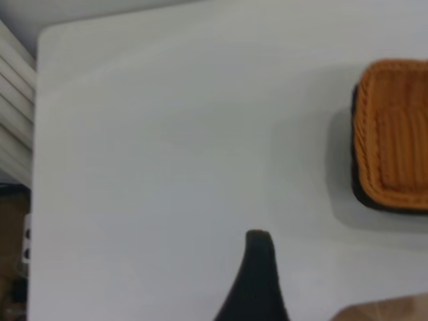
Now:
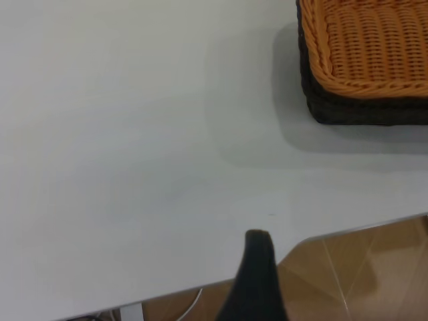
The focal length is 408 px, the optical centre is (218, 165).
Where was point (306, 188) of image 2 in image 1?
[350, 263]
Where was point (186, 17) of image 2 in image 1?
[254, 99]
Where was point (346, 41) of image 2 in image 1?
[393, 140]
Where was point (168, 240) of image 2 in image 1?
hidden
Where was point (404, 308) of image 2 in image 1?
out of view
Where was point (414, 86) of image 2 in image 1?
out of view
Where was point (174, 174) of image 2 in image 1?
[239, 242]
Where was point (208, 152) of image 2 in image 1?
[268, 225]
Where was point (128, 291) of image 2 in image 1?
out of view
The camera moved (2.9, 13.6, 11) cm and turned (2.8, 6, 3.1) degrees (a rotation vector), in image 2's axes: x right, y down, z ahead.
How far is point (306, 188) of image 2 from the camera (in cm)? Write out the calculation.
In image 1: (350, 263)
Lens distortion: small
Corrected for the turn = (350, 263) rotated by (-2.8, -6, -3.1) degrees = (311, 275)
Parallax in y = 275 - 188 = 87 px
Pixels from centre = 275 - 165 = 110 px
Depth = (focal length * move down - pixels from centre * move ahead) / parallax = (408 * 13.6 - 110 * 11) / 87 = (5548.8 - 1210) / 87 = 4338.8 / 87 = 49.9 cm
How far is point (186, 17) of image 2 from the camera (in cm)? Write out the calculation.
In image 1: (254, 99)
Lens distortion: small
Corrected for the turn = (254, 99) rotated by (-2.8, -6, -3.1) degrees = (208, 119)
Parallax in y = 119 - 17 = 102 px
Pixels from centre = 119 - 165 = -46 px
Depth = (focal length * move down - pixels from centre * move ahead) / parallax = (408 * 13.6 - (-46) * 11) / 102 = (5548.8 - (-506)) / 102 = 6054.8 / 102 = 59.4 cm
